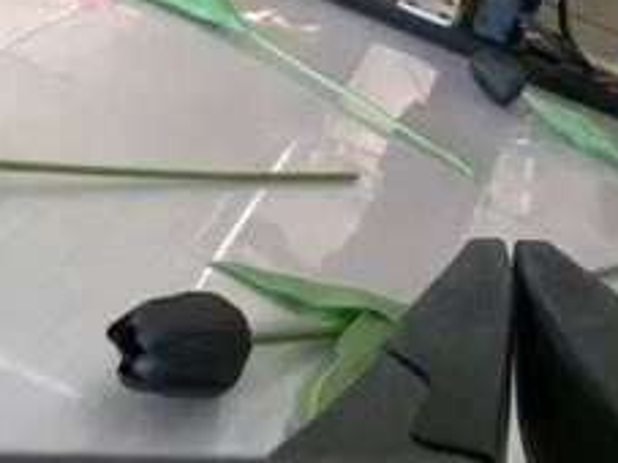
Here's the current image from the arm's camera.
Estimate the camera's range to the dark tulip. [inches] Tell me briefly.

The dark tulip sits 11.5 inches from the camera.

how far away is the broad green leaf located at (325, 300) from the camera in this shot
[inches] Use a full sentence.

The distance from the camera to the broad green leaf located at (325, 300) is 14.4 inches.

How broad is the dark tulip? [inches] Use a full sentence.

To fit around the dark tulip, the fingers should spread 1.8 inches.

What's the spatial distance between the dark tulip located at (186, 341) and the broad green leaf located at (325, 300)? [inches] Use a full sentence.

The actual distance between the dark tulip located at (186, 341) and the broad green leaf located at (325, 300) is close to 3.3 inches.

